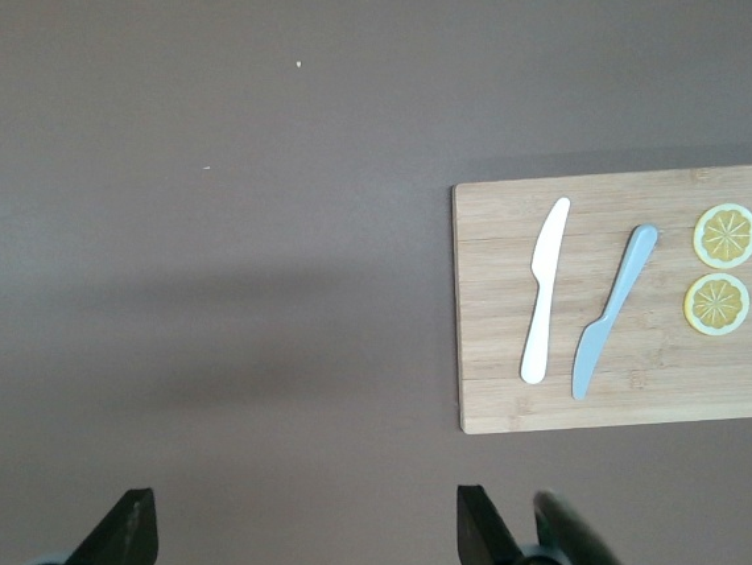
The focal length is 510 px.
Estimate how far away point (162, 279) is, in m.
0.490
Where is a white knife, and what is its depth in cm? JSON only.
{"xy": [545, 254], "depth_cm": 46.8}
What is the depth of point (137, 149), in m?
0.475
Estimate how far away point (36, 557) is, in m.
0.527
